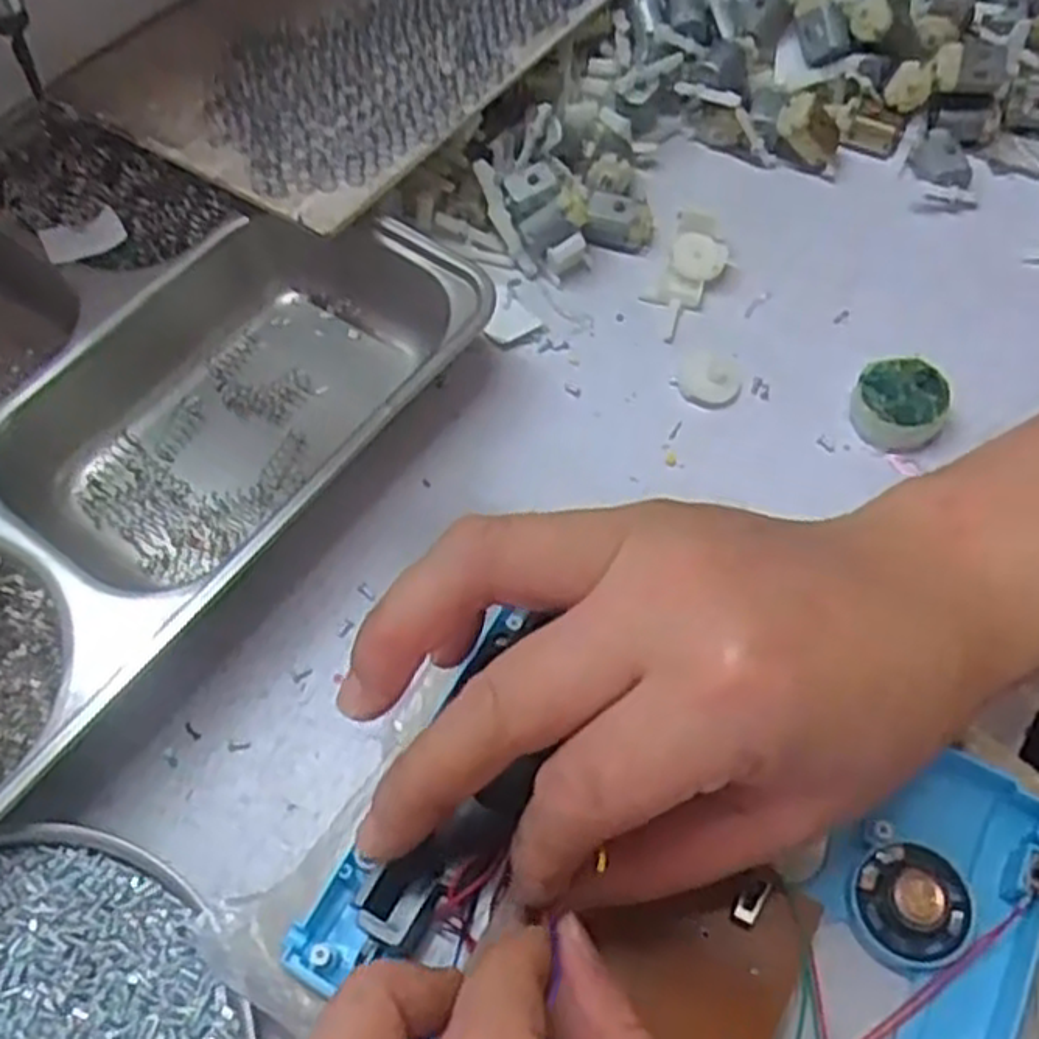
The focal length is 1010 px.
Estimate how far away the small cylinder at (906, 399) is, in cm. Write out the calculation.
Endpoints: (849, 405), (951, 405)
Actual span ≈ 3.7 cm
Span in the image = 951 - 849 = 102 px
Depth = focal length · actual span / span in the image = 1010 · 3.7 / 102 = 36.6 cm
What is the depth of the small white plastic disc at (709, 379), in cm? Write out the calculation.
Endpoints: (675, 379), (742, 379)
Actual span ≈ 2.6 cm
Span in the image = 742 - 675 = 67 px
Depth = focal length · actual span / span in the image = 1010 · 2.6 / 67 = 39.2 cm
